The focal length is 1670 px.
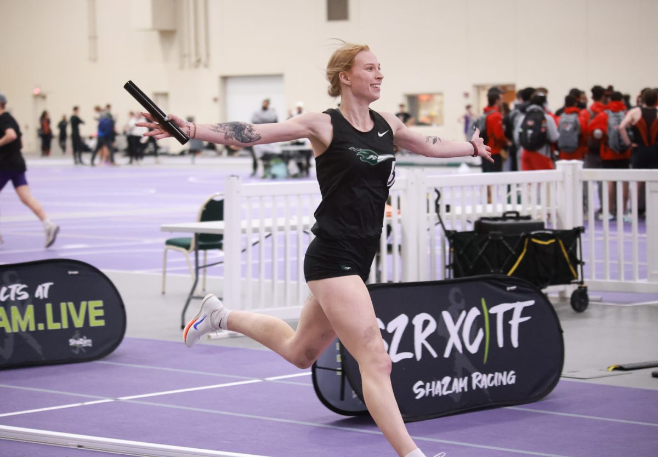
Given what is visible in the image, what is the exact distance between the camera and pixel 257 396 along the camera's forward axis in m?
9.49

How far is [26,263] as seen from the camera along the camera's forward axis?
35.8 feet

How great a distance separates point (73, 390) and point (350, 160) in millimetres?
3639

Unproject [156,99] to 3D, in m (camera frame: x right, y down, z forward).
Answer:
(-7.53, -5.62, 72.72)

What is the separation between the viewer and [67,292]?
11020 mm

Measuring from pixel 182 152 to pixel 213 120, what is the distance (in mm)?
2814

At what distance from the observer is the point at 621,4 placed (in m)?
51.4

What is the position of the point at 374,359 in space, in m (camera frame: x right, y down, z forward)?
(0.18, 0.52, 6.60)

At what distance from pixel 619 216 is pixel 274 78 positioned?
53602mm

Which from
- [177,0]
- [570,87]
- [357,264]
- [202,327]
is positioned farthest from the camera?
[177,0]

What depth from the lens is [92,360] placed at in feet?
36.4

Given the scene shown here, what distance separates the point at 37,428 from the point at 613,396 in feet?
10.4

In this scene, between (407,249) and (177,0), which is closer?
(407,249)

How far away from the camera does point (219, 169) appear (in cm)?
5197

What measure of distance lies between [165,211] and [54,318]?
18.2 m

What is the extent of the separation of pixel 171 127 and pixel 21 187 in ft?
48.5

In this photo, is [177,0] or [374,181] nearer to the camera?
[374,181]

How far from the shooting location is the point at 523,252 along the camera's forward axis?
43.7 ft

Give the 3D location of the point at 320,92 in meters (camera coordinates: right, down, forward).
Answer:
(-0.33, -5.19, 63.94)

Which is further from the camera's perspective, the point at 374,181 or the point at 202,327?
the point at 202,327

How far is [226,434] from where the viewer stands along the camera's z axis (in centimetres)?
817

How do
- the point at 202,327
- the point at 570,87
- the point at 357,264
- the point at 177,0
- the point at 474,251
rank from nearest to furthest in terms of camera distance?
the point at 357,264
the point at 202,327
the point at 474,251
the point at 570,87
the point at 177,0

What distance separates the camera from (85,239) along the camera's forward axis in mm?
22723
